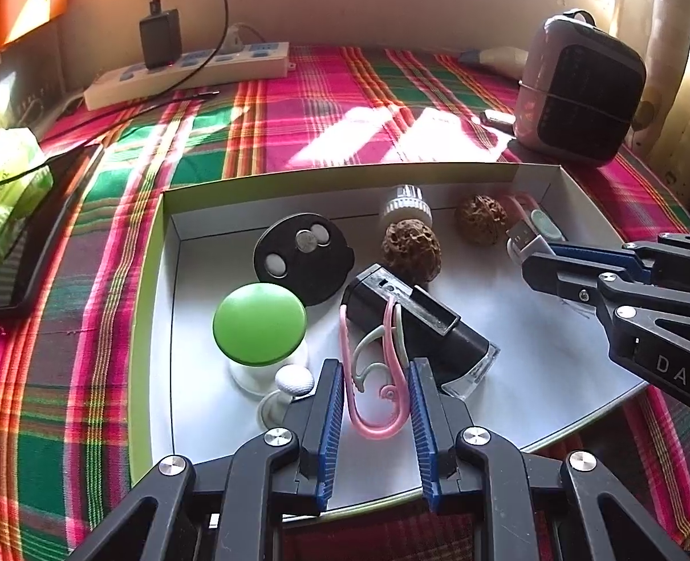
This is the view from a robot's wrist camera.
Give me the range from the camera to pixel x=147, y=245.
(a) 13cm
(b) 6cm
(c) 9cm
(a)
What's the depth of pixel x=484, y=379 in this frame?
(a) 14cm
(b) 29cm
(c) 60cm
(a)
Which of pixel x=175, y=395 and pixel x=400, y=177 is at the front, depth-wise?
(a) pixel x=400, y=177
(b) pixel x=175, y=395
(b)
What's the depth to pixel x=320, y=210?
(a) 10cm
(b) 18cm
(b)
